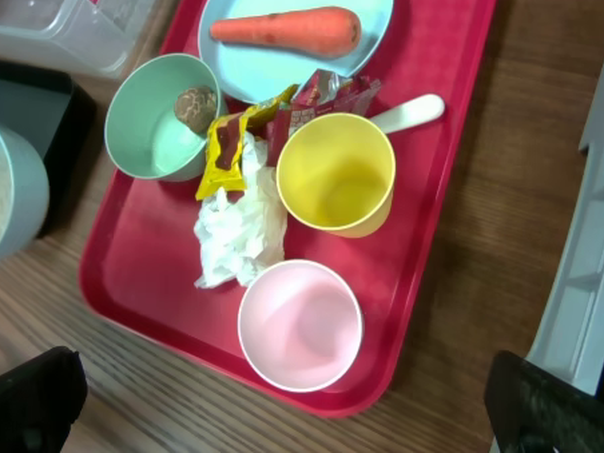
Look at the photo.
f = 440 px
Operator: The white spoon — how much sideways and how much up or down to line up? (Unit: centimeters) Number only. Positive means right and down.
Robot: [+11.0, -0.3]
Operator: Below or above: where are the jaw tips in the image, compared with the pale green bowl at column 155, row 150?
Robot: Below.
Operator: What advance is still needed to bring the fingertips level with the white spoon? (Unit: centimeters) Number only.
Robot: 26.9
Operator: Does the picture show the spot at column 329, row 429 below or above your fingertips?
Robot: Below.
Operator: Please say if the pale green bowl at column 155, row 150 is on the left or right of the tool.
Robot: left
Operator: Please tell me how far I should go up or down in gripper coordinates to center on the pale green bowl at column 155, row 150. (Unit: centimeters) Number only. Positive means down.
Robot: +5.2
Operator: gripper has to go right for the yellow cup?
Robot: Yes.
